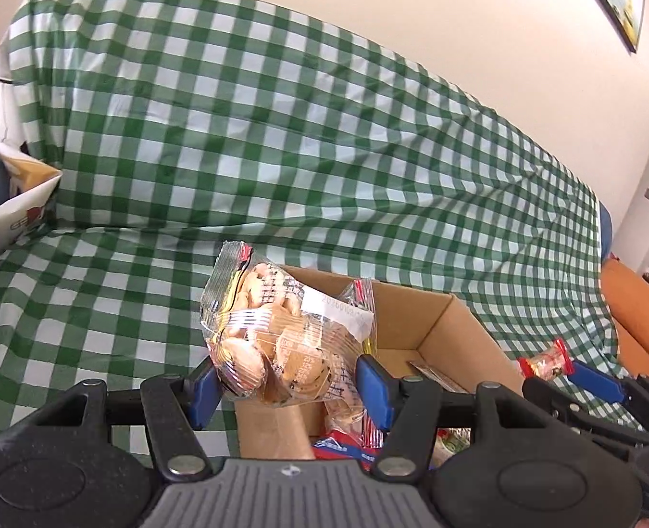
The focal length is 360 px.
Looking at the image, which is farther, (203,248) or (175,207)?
(203,248)

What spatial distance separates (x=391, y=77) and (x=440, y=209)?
28.2 centimetres

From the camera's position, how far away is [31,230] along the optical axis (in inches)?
15.87

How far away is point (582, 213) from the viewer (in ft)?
3.358

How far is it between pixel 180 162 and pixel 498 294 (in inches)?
30.96

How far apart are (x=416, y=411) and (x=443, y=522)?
3.9 cm

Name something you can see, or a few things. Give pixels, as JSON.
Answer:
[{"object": "clear biscuit bag", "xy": [277, 334]}]

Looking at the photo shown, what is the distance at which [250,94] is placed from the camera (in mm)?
499

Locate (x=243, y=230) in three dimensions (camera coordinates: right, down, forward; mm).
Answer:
(-126, -53, 549)

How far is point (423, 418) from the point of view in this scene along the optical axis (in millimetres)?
79

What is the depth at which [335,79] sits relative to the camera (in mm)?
551

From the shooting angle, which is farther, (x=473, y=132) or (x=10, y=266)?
(x=473, y=132)

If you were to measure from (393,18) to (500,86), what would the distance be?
37.3 cm

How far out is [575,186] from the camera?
977mm

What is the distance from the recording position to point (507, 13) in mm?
708

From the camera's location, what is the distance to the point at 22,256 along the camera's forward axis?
0.353 meters

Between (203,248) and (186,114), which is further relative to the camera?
(203,248)

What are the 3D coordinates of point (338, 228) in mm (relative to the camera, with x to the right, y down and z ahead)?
(25, -61, 625)
